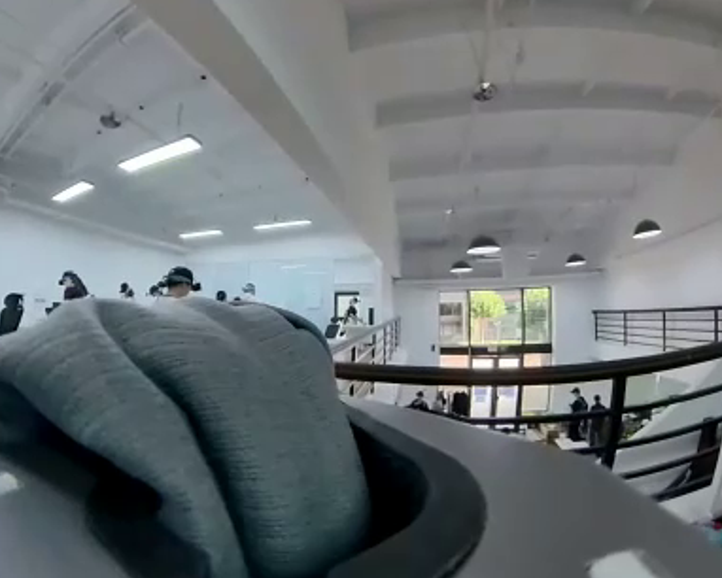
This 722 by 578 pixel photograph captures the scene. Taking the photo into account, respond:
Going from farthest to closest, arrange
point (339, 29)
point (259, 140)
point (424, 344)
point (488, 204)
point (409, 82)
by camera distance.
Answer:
point (424, 344), point (488, 204), point (259, 140), point (409, 82), point (339, 29)

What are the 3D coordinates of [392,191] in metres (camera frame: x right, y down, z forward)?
(0.654, -1.882, 5.493)

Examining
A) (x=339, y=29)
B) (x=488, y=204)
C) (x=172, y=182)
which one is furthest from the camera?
(x=488, y=204)

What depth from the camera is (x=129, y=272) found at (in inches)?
200.25

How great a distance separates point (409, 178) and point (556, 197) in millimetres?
3133

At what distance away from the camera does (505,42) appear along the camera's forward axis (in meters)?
2.144

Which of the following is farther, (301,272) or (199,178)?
(301,272)

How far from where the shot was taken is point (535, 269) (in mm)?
6501

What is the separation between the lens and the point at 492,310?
23.091 feet

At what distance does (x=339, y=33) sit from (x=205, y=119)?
2211 millimetres

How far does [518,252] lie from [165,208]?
8358mm

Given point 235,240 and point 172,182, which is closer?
point 172,182

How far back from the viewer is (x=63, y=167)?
119.23 inches

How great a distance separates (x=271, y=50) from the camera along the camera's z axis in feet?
2.824

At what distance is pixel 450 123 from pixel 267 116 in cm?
332.0

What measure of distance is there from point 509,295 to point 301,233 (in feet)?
17.018

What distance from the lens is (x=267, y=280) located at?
6.030 meters

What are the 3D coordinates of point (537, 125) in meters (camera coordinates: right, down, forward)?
(2.648, -2.211, 3.581)

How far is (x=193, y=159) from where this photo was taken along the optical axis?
379.9cm

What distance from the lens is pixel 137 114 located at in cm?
245.7

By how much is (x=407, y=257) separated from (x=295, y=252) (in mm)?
2815

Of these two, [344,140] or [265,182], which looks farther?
[265,182]

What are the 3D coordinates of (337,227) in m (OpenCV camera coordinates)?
(-0.487, -1.319, 6.095)
